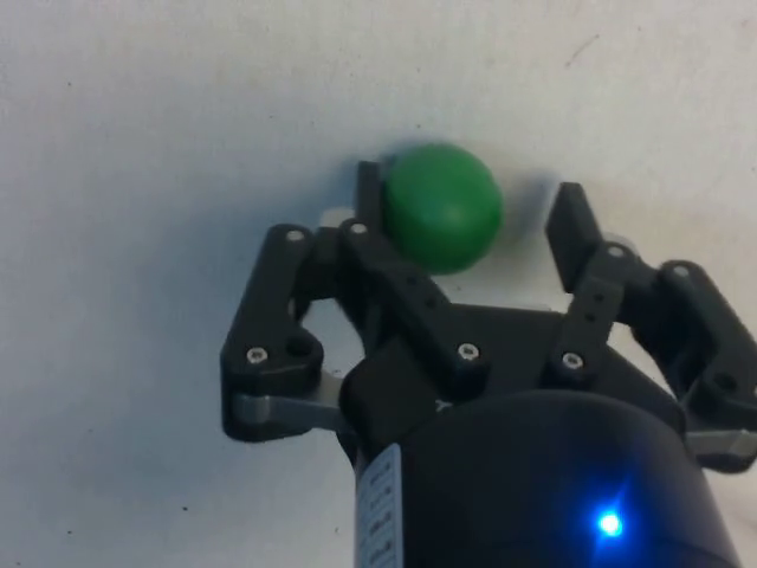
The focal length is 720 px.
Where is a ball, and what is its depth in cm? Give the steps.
Position in the image: (442, 207)
Endpoints: (438, 142), (447, 274)
Size in the image = √((447 − 438)² + (274 − 142)²) = 132 px
Real size ≈ 4.2 cm
Depth = focal length × real size / size in the image = 720 × 4.2 / 132 = 22.9 cm
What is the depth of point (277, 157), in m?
0.252
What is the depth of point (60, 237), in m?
0.273
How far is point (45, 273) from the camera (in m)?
0.284
